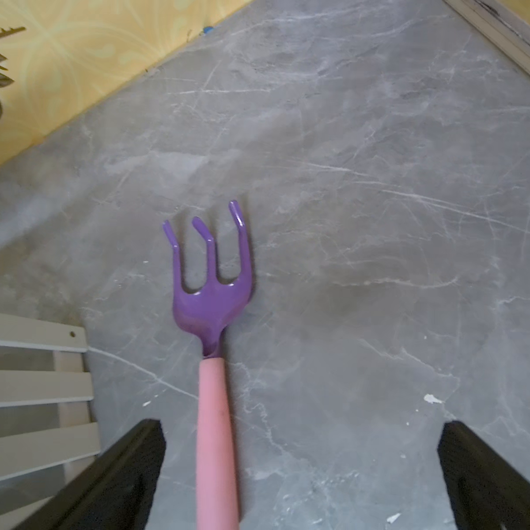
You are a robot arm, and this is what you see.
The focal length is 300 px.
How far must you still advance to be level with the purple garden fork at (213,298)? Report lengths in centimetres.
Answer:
13.9 centimetres.
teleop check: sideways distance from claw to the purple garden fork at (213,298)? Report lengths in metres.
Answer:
0.066 metres to the left.
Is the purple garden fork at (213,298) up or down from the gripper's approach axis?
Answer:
Down.
